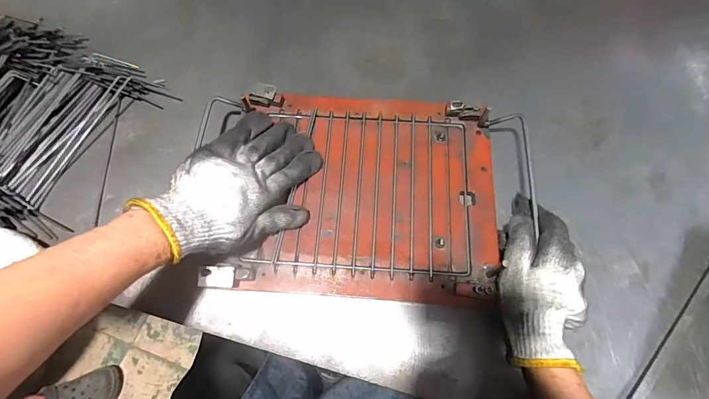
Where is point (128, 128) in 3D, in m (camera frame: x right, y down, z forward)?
(-0.284, -0.090, 0.470)

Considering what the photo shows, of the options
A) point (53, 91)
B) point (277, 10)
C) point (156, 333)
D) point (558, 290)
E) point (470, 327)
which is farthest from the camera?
point (156, 333)

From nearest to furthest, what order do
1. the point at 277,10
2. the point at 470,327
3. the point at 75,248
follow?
the point at 75,248 → the point at 470,327 → the point at 277,10

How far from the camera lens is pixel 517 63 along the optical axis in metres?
0.518

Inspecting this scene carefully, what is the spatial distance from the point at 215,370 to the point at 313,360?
18.1cm

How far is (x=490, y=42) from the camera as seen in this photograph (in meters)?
0.520

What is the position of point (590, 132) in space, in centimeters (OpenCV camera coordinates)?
(29.2, -8.3, 46.4)

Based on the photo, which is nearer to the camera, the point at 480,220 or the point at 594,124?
the point at 480,220

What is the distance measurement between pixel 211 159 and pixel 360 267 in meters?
0.182

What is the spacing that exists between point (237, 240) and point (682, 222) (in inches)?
18.97

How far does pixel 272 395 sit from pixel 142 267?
289 mm

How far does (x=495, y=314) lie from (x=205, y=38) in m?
0.518

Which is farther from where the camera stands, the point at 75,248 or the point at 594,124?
the point at 594,124

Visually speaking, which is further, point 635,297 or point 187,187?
point 635,297

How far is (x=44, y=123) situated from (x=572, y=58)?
27.32 inches

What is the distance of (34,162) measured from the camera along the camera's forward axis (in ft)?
1.447

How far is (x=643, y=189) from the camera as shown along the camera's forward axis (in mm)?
431

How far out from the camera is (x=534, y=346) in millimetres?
325

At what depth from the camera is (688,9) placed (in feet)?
1.879

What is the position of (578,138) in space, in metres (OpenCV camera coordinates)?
(0.275, -0.075, 0.460)

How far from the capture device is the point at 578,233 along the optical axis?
1.358 ft

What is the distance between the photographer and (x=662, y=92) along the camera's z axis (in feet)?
1.633

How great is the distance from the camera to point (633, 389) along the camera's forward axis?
350mm
